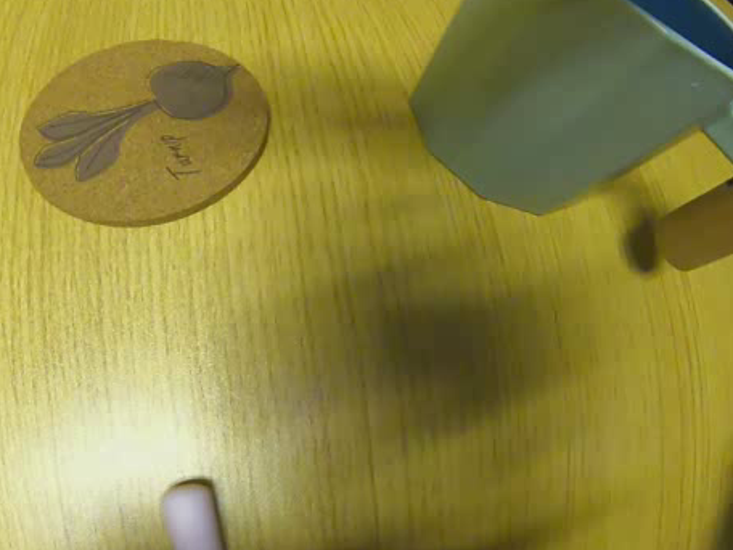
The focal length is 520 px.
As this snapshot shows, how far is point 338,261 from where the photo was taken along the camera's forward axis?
14.1 cm

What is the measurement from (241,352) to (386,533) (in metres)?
0.068

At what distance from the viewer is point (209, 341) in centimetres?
12.6

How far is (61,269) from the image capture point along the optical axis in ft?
0.398

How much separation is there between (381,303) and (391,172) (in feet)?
0.150

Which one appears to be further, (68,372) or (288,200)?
(288,200)

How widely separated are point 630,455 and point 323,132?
0.493 feet

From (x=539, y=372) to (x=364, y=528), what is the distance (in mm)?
72

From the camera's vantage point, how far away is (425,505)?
0.127 m

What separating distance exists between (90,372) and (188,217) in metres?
0.054

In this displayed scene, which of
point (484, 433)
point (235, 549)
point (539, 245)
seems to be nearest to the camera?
point (235, 549)

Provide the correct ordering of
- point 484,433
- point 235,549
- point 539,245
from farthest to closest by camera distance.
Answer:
point 539,245 → point 484,433 → point 235,549

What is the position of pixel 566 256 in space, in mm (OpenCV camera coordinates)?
(66, -10, 161)

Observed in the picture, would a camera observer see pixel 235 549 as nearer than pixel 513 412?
Yes

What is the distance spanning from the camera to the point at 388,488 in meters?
0.126

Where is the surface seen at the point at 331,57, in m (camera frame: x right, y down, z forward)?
(-0.007, -0.086, 0.164)

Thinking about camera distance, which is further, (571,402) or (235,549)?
(571,402)

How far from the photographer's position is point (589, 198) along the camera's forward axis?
171 mm

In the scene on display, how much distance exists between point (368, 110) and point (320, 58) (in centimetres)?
2.8

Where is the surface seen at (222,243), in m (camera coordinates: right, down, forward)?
(-0.038, -0.010, 0.135)

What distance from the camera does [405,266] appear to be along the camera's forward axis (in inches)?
5.71

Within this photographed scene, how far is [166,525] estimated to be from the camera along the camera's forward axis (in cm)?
10.7

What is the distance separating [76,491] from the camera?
0.104m
